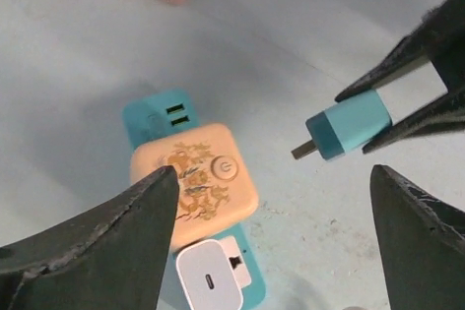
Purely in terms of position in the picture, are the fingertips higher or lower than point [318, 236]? higher
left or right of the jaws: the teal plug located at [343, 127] right
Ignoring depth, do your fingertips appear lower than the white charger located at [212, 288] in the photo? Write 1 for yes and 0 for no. 0
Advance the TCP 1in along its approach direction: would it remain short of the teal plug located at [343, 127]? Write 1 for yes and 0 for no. 1
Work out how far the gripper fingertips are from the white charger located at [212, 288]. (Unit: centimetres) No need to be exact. 11
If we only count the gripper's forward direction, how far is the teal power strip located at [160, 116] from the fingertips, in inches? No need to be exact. 4
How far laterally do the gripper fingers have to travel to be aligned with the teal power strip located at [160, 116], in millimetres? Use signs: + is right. -81
